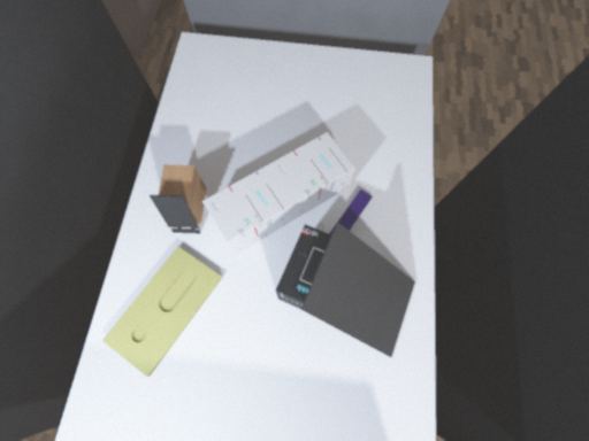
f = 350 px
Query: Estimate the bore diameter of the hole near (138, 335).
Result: ~1 in
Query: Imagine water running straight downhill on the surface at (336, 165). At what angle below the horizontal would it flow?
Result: ~0 deg
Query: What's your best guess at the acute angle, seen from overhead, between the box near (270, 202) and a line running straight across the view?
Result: ~32 deg
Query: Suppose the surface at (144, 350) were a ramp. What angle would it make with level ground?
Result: ~0 deg
